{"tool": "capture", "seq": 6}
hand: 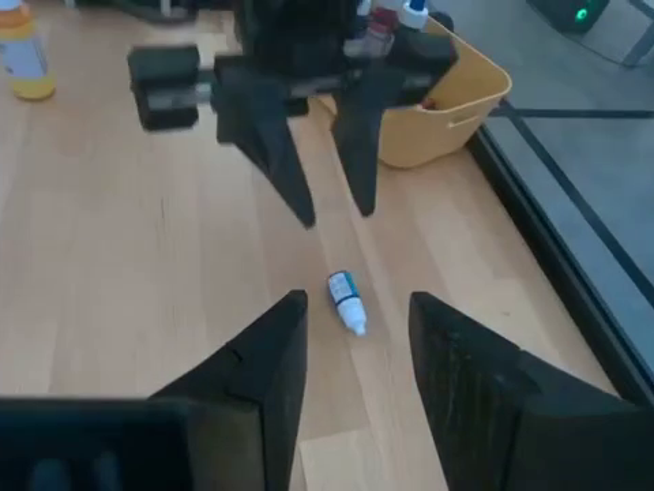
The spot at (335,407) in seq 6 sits 0.282 m from the camera.
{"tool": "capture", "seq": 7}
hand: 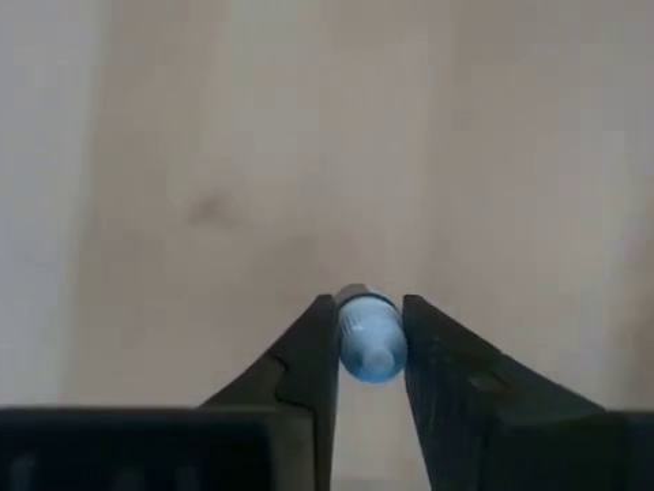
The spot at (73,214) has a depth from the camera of 0.175 m.
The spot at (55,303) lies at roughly 0.174 m from the camera.
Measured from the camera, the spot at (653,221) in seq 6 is 1.901 m away.
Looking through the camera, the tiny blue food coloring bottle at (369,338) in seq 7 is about 0.092 m away.
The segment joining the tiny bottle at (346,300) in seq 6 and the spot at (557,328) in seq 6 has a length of 0.179 m.
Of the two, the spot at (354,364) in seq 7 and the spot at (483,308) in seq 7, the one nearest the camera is the spot at (354,364) in seq 7.
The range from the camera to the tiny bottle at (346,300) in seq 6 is 0.314 m.
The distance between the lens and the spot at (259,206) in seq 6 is 0.373 m.
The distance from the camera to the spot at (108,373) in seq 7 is 0.176 m.
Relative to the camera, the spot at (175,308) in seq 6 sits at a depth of 0.300 m.
